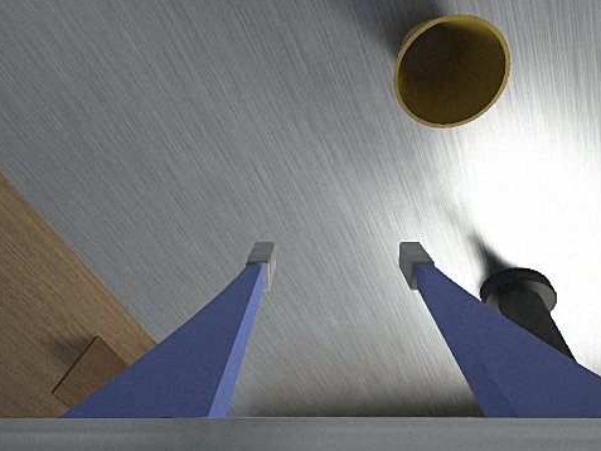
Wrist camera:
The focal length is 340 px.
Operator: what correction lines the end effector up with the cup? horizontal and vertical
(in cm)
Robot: 12.1 right / 9.1 up
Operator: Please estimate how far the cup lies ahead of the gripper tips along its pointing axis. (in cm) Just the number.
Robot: 22.3
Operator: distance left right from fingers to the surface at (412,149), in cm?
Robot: 10.0 right
